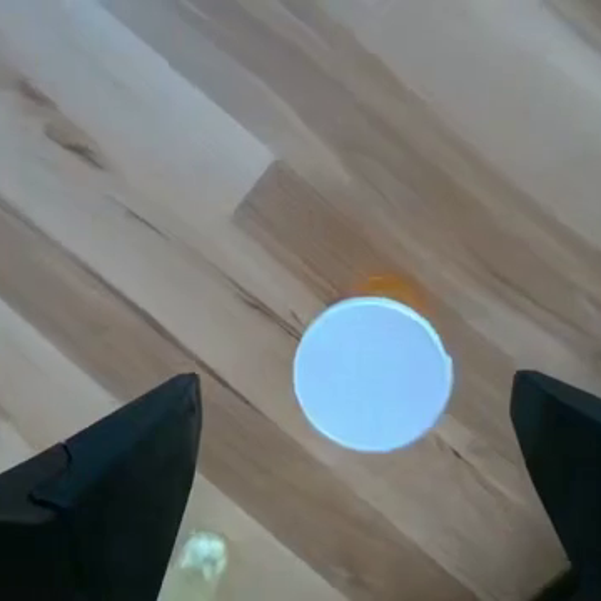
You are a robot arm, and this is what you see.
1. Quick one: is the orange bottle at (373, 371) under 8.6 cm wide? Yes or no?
Yes
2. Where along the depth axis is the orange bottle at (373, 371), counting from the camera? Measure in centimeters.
About 15.3 cm
